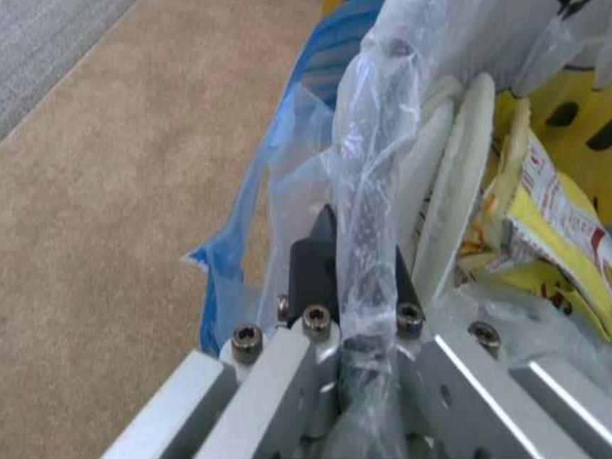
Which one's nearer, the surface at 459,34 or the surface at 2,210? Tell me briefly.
The closer one is the surface at 459,34.
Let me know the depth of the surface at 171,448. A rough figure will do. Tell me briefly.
66mm from the camera.
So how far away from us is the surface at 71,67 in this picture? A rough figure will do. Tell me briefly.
I'd estimate 770mm.
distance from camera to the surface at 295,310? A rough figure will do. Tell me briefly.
The camera is 101mm from the surface at 295,310.
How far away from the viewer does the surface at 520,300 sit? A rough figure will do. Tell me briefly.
Roughly 168mm from the viewpoint.
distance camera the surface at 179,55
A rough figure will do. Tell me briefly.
The camera is 840mm from the surface at 179,55.
